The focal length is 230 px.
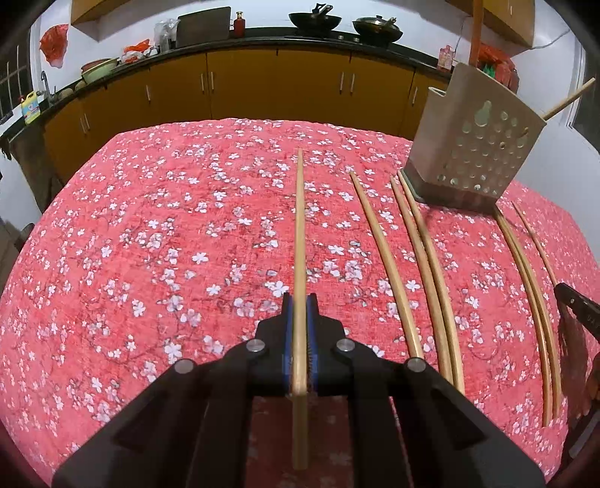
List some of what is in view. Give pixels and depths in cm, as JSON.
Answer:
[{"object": "red floral tablecloth", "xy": [157, 233], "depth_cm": 15.3}, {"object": "beige perforated utensil holder", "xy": [476, 149], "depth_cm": 14.8}]

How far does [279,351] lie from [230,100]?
52.75 inches

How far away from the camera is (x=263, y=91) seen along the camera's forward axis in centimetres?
102.5

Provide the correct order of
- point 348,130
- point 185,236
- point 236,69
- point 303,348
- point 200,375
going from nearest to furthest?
point 200,375, point 303,348, point 185,236, point 348,130, point 236,69

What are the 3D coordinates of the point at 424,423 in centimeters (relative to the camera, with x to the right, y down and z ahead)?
(3.3, 4.7, 4.0)

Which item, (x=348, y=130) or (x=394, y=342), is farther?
(x=348, y=130)

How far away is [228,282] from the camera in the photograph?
0.134 meters

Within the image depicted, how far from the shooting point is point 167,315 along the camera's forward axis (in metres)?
0.116

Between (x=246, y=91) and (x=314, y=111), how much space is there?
0.390m

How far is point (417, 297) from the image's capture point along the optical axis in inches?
5.36

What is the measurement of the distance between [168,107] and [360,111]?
1.128 m

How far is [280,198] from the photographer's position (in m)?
0.186

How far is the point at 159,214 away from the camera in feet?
0.543

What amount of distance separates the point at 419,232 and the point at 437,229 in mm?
24

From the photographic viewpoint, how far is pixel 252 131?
26.5cm

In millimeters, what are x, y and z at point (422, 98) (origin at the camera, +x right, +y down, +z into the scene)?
(716, -850, 999)

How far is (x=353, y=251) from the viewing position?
157 mm
